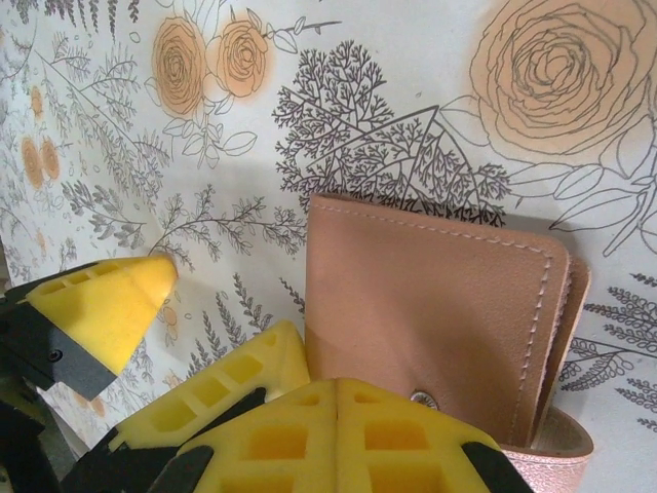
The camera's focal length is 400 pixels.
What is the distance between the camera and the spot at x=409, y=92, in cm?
I'd say 11.0 cm.
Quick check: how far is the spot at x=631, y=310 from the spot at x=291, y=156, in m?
It comes to 0.108 m.
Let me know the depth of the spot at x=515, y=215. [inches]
It's roughly 4.0 in from the lens.
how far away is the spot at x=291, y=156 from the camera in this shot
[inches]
It's about 5.6 in away.
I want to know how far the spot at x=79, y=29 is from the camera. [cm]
It's about 21.6 cm away.
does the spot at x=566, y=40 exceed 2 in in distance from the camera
Yes.
